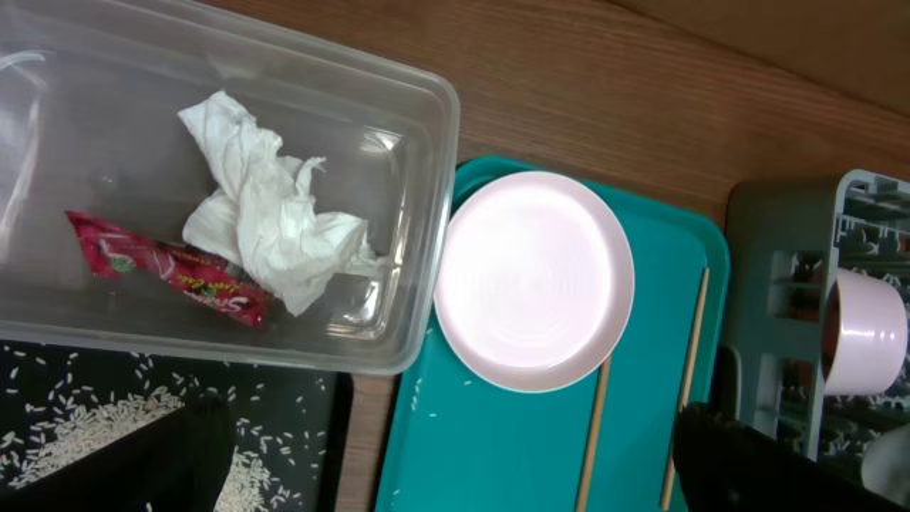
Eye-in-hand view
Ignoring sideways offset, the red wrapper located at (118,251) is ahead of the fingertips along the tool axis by 20 cm.
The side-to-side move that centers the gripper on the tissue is 13 cm to the left.
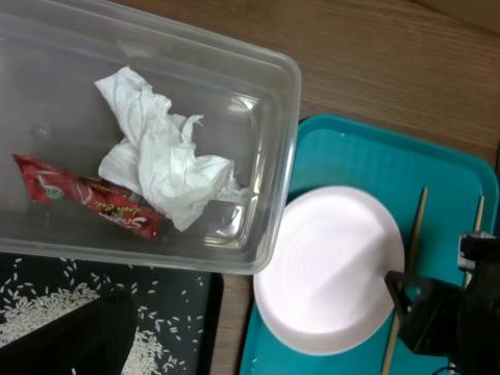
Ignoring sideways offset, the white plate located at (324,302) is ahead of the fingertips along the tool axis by 23 cm.
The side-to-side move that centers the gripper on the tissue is 13 cm to the left.
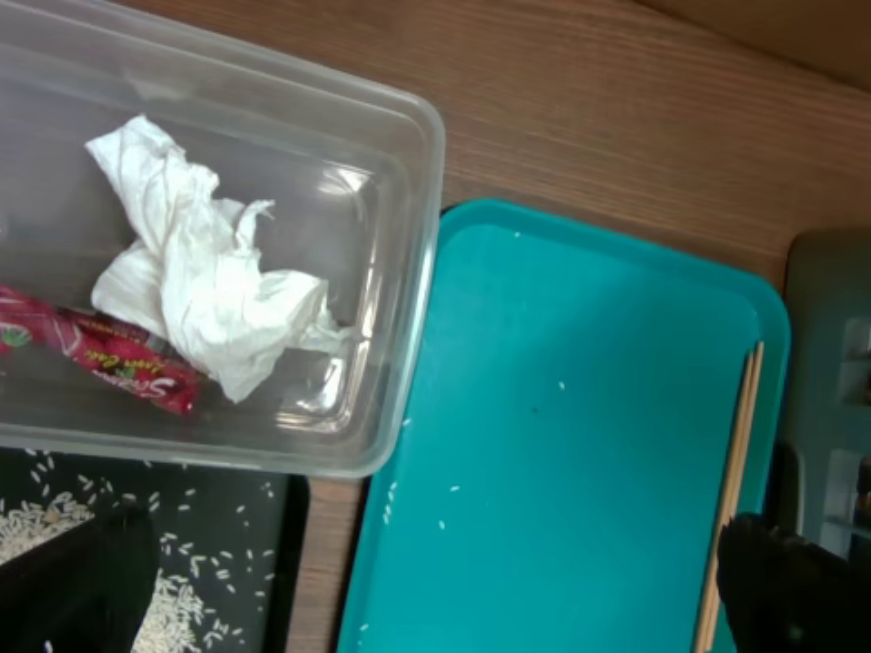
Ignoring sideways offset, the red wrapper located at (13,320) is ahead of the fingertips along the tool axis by 20 cm.
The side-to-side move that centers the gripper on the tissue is 13 cm to the left.
